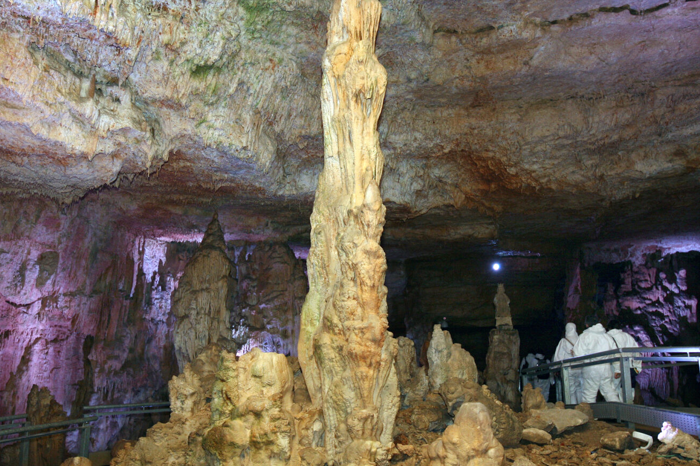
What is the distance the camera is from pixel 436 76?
9.76 meters

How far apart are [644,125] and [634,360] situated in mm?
4386

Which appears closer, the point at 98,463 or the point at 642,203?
the point at 98,463

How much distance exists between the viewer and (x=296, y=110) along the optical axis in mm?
9901

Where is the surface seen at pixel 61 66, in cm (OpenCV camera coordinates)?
(-341, -197, 746)

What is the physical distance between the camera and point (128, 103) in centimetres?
820

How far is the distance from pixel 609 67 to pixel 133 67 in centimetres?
674

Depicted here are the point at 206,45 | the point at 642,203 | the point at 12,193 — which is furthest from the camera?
the point at 642,203

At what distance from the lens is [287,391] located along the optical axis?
617cm

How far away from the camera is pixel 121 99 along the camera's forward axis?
8142mm

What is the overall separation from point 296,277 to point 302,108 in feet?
20.2

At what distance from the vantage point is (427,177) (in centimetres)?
1233

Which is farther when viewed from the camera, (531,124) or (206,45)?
(531,124)

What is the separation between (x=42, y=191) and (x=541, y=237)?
11.8m

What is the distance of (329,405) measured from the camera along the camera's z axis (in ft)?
19.8

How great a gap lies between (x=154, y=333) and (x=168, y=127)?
7954 mm

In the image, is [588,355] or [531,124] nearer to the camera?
[588,355]

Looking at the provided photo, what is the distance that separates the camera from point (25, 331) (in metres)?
12.1

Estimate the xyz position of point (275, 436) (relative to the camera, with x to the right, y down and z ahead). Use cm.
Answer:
(-69, 188, 587)

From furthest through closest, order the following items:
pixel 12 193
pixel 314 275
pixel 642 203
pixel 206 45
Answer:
pixel 642 203, pixel 12 193, pixel 206 45, pixel 314 275

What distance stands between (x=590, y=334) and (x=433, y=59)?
4.98 m

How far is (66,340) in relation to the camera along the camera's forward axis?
1302 cm

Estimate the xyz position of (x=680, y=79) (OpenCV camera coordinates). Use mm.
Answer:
(4975, -2318, 9971)
